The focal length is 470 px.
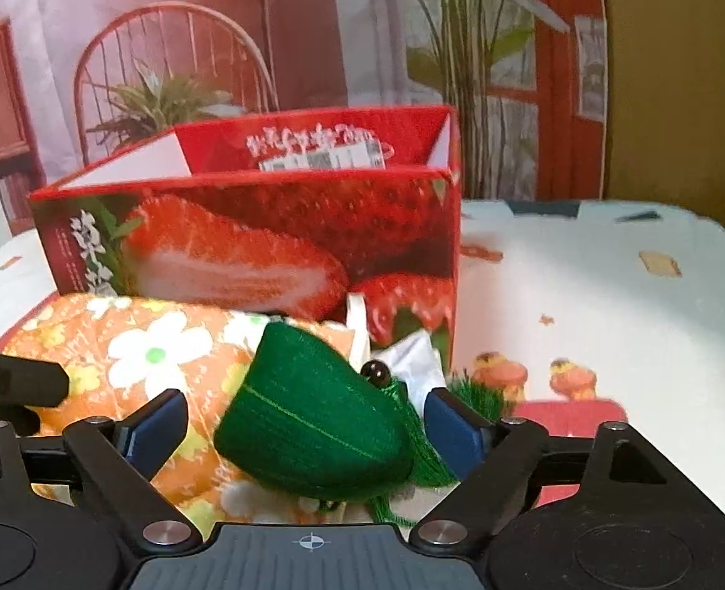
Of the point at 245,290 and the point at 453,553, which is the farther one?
the point at 245,290

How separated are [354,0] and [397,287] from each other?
528mm

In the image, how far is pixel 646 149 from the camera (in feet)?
1.91

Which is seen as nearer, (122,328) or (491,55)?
(122,328)

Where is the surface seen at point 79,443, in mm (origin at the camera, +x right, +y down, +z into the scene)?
(-54, 29, 76)

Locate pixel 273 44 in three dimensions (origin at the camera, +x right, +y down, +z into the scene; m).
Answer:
(-0.128, -0.381, 0.635)

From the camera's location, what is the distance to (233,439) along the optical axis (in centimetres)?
13.5

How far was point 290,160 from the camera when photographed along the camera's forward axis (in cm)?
47.0

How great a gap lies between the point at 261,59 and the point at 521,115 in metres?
0.40

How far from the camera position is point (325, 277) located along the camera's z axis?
0.882ft

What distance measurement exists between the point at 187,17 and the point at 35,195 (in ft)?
1.65

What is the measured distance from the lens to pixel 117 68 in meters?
0.68

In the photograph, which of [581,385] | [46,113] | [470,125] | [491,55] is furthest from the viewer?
[46,113]

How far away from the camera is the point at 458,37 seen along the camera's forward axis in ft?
1.93

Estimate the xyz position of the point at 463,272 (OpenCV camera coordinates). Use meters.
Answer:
(0.089, -0.020, 0.408)

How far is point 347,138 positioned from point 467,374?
0.27 metres

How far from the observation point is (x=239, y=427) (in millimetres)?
134

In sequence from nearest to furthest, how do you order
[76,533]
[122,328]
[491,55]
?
1. [76,533]
2. [122,328]
3. [491,55]

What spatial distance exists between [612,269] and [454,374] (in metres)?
0.21

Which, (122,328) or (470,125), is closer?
(122,328)

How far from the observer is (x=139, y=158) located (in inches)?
16.44

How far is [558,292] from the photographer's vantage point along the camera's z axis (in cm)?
36.6

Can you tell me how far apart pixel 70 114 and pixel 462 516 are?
0.96 m
